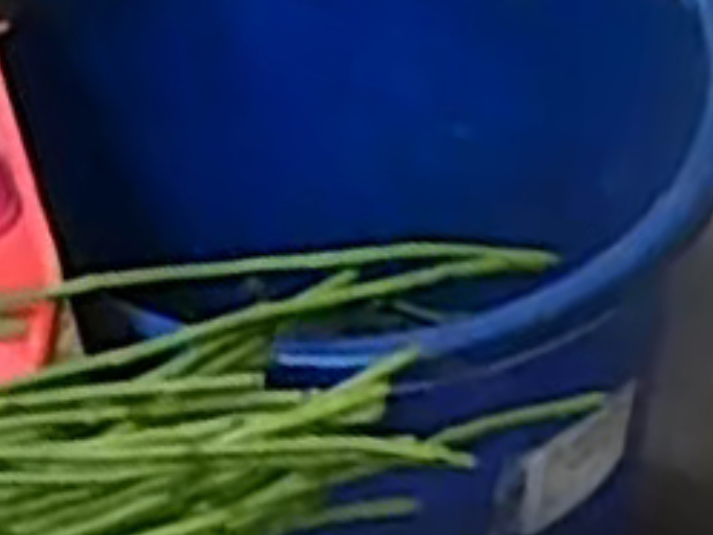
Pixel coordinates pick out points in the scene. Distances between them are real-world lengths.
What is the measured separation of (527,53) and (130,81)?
0.32m

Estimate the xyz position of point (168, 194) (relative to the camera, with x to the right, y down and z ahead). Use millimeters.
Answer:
(-158, -62, 1687)

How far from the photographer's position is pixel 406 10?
1548mm

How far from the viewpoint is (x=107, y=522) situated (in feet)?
2.39

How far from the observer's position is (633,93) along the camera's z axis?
4.939 ft

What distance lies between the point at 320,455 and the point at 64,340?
169 mm

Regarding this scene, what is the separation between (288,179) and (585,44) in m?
0.30

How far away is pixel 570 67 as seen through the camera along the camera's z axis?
5.091 feet

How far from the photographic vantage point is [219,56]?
62.64 inches

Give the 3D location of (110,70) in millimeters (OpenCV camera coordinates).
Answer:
(-194, -156, 1588)

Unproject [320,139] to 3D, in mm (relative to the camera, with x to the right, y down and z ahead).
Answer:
(-30, -105, 1653)

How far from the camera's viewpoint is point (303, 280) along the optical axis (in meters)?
0.87

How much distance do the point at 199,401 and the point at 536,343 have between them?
1.265ft

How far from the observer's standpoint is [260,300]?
2.834 ft

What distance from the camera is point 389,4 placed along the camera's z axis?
60.85 inches

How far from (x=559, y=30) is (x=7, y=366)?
772 millimetres

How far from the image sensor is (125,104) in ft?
5.30
